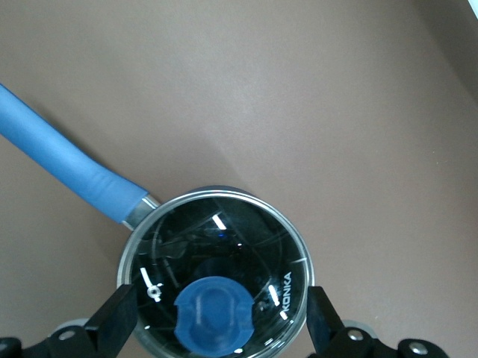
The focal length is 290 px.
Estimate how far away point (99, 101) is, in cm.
31.4
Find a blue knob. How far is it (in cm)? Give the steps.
Location: (214, 326)
Endpoints: (178, 317), (251, 317)
Span in the image = 251 - 178 = 73 px
True span ≈ 5.3 cm
Depth = focal length · true span / span in the image = 290 · 5.3 / 73 = 21.1 cm
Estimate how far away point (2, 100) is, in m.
0.22
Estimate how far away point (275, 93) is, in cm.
32.3
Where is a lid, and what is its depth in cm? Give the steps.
Location: (226, 235)
Endpoints: (119, 273), (311, 273)
Span in the image = 311 - 119 = 192 px
True span ≈ 17.0 cm
Depth = focal length · true span / span in the image = 290 · 17.0 / 192 = 25.7 cm
